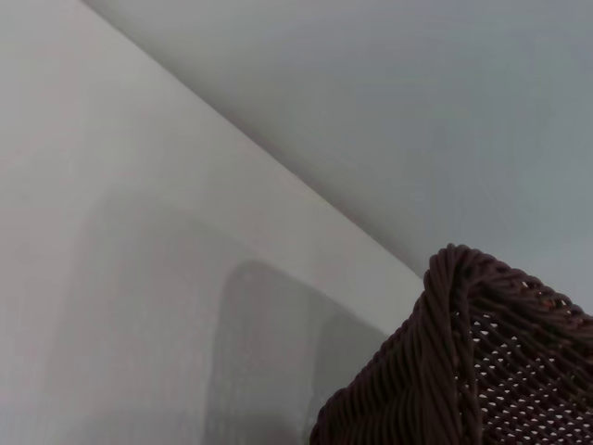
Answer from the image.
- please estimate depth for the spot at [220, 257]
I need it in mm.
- approximately 275 millimetres
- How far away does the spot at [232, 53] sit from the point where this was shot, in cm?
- approximately 32.0 centimetres
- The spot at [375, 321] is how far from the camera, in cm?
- approximately 37.2 centimetres
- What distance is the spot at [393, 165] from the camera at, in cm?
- approximately 38.7 centimetres
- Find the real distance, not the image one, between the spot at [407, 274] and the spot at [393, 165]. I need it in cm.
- approximately 10.7 centimetres
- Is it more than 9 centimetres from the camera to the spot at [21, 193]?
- yep
